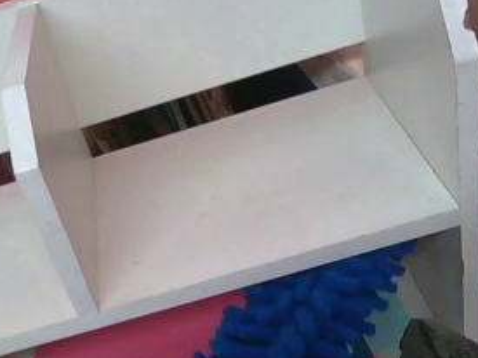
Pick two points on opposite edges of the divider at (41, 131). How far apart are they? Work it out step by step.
Actual size ≈ 13.3 cm
Endpoints: (10, 38), (96, 297)
Apparent size = √((96 - 10)² + (297 - 38)²) = 273 px
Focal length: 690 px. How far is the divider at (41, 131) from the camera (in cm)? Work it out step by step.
Depth = focal length × actual size / apparent size = 690 × 13.3 / 273 = 33.6 cm
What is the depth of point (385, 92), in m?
0.41
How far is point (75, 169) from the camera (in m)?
0.37
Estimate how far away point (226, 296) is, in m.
0.44
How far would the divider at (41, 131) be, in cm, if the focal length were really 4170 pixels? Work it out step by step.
Depth = focal length × actual size / apparent size = 4170 × 13.3 / 273 = 203.2 cm
